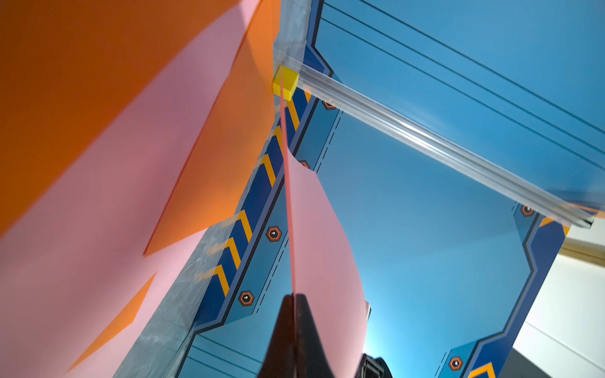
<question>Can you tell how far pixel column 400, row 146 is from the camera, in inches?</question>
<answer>Approx. 24.5 in</answer>
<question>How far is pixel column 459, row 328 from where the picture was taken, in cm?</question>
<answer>Approx. 65.4 cm</answer>
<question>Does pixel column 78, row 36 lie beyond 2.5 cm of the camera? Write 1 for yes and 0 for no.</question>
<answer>1</answer>
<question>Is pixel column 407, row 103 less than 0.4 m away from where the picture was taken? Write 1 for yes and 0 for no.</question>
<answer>0</answer>
